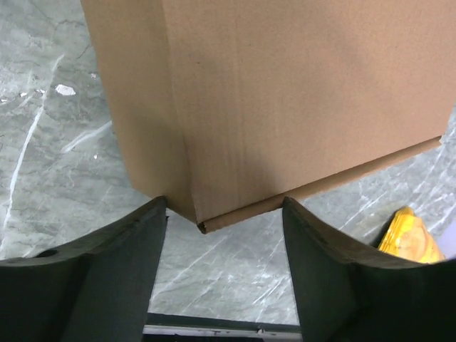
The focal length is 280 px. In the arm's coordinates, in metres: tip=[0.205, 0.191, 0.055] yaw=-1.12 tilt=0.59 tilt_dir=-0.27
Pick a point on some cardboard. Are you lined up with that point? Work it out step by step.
Cardboard: pixel (244, 102)
Where the gripper would land: (223, 204)
Offset right in the image ~ 0.002 m
Offset up in the image ~ 0.058 m
Image right, in the arm's axes = (cos(yaw), sin(yaw)) = (cos(-1.12), sin(-1.12)) = (0.436, -0.900)
Image up, in the arm's axes = (-sin(yaw), cos(yaw)) = (0.900, 0.436)
Move = offset right * image right + offset up * image up = 0.002 * (0.436, -0.900) + 0.058 * (0.900, 0.436) = (0.053, 0.023) m
Target = tip + move = (0.205, 0.191) + (0.053, 0.023) = (0.258, 0.214) m
Length of the move = sqrt(0.053**2 + 0.023**2) = 0.058 m
Lined up (within 0.02 m)? 0.058 >= 0.02, so no
